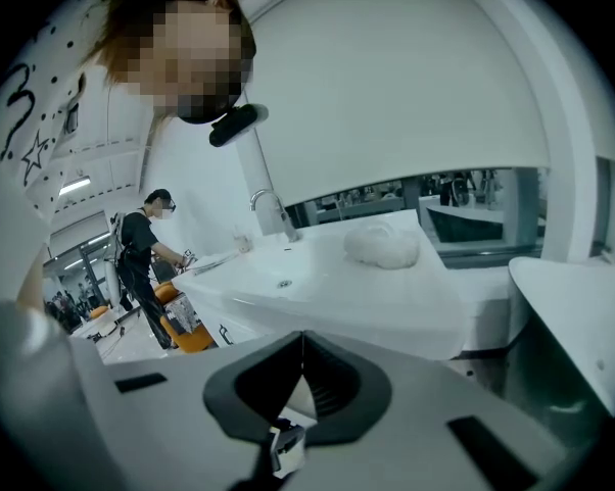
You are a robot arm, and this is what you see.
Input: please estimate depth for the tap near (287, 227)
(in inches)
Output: Somewhere near 23.0 inches.
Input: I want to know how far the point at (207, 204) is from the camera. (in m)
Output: It's roughly 0.929 metres from the lens.
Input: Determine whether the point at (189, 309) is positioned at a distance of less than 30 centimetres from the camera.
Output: Nope.
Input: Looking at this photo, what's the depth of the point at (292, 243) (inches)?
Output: Roughly 24.3 inches.
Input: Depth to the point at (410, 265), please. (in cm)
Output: 22.8 centimetres, roughly.
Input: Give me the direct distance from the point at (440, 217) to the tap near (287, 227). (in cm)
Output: That's roughly 107.0 centimetres.
